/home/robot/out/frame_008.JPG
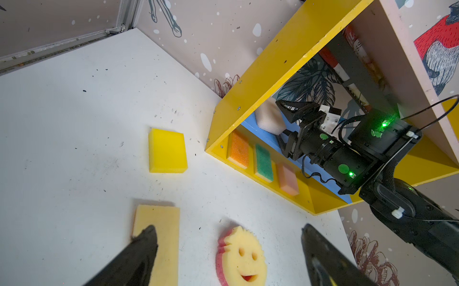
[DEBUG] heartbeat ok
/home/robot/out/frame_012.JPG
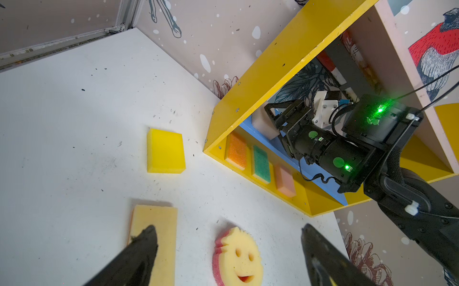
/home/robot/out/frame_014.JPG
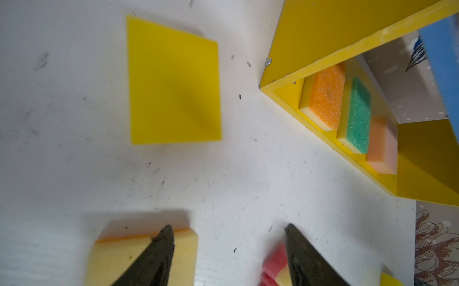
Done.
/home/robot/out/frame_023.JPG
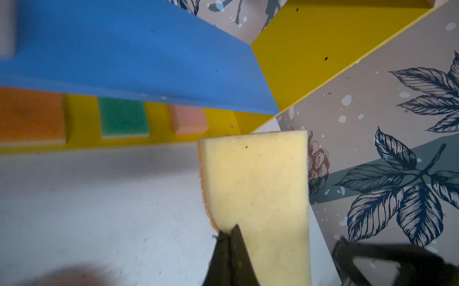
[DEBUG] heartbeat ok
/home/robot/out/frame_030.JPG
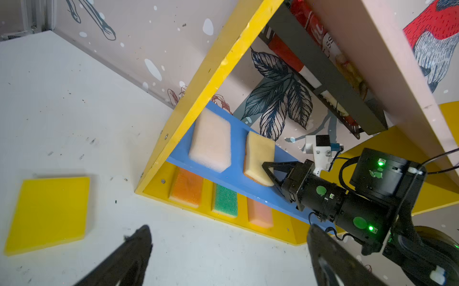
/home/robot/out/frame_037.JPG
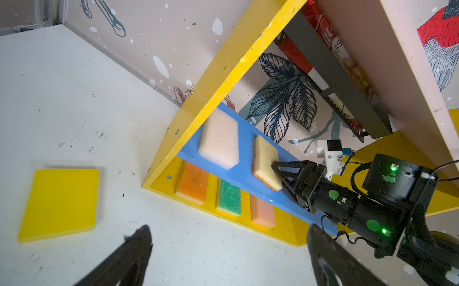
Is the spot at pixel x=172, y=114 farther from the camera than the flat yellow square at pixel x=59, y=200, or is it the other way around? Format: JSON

{"result": "spot at pixel x=172, y=114"}

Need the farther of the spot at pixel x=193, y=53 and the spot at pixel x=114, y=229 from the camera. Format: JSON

{"result": "spot at pixel x=193, y=53"}

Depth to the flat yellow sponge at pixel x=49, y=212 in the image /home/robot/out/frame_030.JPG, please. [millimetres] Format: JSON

{"result_mm": 226}

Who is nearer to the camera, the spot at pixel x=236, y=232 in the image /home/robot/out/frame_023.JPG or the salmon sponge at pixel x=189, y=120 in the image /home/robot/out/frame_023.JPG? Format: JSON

{"result": "spot at pixel x=236, y=232 in the image /home/robot/out/frame_023.JPG"}

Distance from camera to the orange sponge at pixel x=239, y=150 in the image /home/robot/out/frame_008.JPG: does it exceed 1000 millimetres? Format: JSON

{"result": false}

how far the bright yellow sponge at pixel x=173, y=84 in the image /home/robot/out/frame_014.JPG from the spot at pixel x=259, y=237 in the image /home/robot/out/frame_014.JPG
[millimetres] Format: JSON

{"result_mm": 181}

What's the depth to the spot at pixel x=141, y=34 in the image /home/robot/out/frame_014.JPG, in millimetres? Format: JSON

{"result_mm": 115}

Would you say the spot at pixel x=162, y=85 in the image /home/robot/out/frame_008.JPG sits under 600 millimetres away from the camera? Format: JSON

{"result": true}

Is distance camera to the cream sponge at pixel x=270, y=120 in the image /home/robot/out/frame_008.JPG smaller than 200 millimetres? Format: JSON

{"result": false}

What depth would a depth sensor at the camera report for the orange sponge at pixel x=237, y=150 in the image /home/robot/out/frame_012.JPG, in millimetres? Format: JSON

{"result_mm": 485}

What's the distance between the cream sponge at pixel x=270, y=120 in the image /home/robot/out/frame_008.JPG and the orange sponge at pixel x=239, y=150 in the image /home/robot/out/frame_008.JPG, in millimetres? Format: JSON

{"result_mm": 139}

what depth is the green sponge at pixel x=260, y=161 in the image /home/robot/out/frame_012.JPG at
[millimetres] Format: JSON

{"result_mm": 543}

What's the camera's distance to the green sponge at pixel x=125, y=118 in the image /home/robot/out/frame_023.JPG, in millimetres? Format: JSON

{"result_mm": 269}

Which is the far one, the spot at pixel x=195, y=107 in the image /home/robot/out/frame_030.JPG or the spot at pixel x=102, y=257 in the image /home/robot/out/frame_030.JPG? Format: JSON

{"result": "spot at pixel x=102, y=257 in the image /home/robot/out/frame_030.JPG"}

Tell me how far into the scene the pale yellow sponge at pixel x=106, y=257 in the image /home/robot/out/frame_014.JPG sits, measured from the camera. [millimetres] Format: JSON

{"result_mm": 101}

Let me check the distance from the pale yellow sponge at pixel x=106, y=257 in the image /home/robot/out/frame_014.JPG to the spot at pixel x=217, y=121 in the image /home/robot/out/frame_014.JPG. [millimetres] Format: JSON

{"result_mm": 116}

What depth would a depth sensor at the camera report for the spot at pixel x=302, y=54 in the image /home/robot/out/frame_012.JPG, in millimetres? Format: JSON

{"result_mm": 272}

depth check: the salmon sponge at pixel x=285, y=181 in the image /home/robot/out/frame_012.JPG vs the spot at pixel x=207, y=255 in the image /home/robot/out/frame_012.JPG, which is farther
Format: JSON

{"result": "salmon sponge at pixel x=285, y=181 in the image /home/robot/out/frame_012.JPG"}

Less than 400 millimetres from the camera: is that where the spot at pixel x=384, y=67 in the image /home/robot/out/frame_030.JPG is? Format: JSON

{"result": true}

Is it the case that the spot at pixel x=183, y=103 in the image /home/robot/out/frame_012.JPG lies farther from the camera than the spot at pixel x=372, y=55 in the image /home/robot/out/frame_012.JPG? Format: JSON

{"result": true}

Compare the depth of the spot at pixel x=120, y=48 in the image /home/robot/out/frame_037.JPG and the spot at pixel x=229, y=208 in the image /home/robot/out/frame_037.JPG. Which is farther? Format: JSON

{"result": "spot at pixel x=120, y=48 in the image /home/robot/out/frame_037.JPG"}

